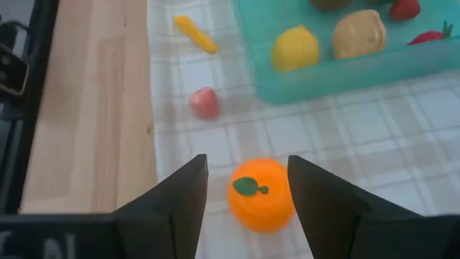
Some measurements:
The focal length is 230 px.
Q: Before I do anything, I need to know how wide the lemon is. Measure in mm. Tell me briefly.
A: The estimated width of the lemon is 41 millimetres.
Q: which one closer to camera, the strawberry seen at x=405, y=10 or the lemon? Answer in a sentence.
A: Between the strawberry seen at x=405, y=10 and the lemon, the one closer to the camera is the lemon.
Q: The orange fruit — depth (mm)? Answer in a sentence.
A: The camera is separated from the orange fruit by 153 millimetres.
